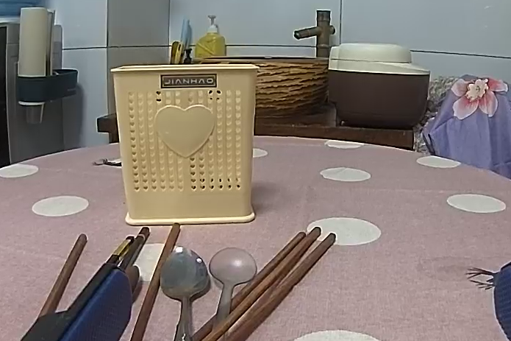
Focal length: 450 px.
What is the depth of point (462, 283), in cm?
32.7
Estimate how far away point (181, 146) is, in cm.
41.8
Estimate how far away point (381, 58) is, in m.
0.958
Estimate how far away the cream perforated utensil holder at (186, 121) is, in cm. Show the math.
Actual size ≈ 13.0 cm
Edges: (120, 145), (252, 142)
Size in the image = √((252 - 120)² + (145 - 142)²) = 132 px
Distance from the camera = focal length × actual size / size in the image = 450 × 13.0 / 132 = 44.3 cm
